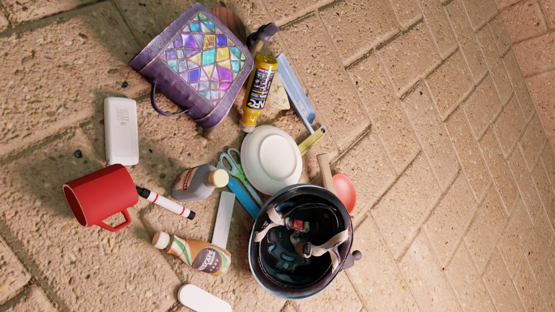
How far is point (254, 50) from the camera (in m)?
0.922
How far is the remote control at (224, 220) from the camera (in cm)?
89.8
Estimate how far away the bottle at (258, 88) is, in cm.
92.0
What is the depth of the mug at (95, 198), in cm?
71.9
